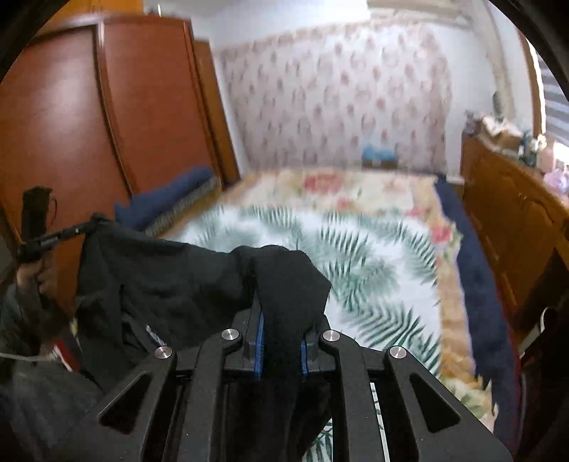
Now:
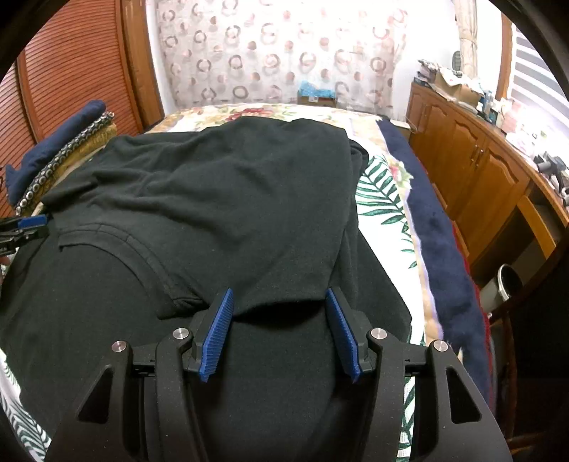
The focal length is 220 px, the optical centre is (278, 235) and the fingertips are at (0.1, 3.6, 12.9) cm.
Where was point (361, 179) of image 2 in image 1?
[412, 255]
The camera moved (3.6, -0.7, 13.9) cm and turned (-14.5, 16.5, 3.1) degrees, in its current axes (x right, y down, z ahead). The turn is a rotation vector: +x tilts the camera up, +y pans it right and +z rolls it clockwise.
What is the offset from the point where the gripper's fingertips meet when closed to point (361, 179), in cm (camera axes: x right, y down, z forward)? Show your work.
Match in image 1: (412, 255)
Lens distortion: too large to triangulate
Depth by eye: about 19.4 cm
Right of the camera: about 7.9 cm
Down from the camera: about -5.4 cm
From the fingertips = (right, down, depth) - fingertips = (7.9, -5.4, 19.4) - (0.1, 3.6, 12.9) = (7.8, -9.0, 6.5) cm
Is that point where the fingertips would close? no
